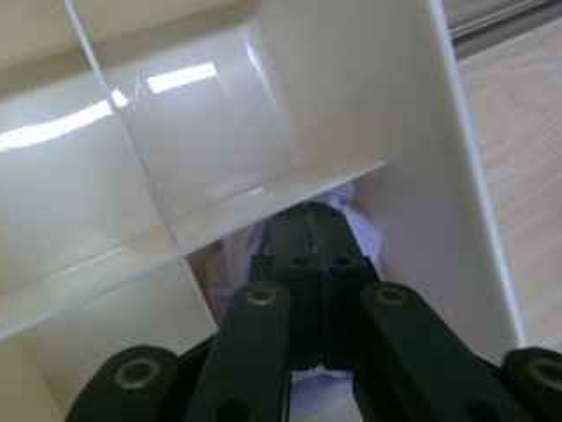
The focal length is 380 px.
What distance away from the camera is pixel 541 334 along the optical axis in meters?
0.203

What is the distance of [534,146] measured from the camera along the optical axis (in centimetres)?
18.7

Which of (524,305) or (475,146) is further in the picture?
(524,305)

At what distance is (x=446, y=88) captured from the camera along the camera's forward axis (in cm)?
7.3

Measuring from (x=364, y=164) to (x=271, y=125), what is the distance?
0.149ft

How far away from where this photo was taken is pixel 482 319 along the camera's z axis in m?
0.091

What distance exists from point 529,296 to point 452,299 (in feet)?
0.428

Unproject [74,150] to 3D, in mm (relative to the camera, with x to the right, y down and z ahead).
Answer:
(-65, -19, 117)

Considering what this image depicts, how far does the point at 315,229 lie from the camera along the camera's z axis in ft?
0.302

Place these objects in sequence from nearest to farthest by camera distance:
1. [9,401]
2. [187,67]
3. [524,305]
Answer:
[9,401] < [187,67] < [524,305]

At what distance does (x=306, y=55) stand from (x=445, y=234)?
6.5cm

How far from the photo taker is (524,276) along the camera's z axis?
7.65 inches

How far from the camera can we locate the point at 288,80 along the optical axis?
13.0cm

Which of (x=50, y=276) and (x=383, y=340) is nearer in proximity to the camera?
(x=383, y=340)

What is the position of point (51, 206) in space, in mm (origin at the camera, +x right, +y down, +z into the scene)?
(-72, -1, 116)

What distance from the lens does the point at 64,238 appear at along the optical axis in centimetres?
11.8

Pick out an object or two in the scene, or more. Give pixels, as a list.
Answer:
- thin dividers [160, 229]
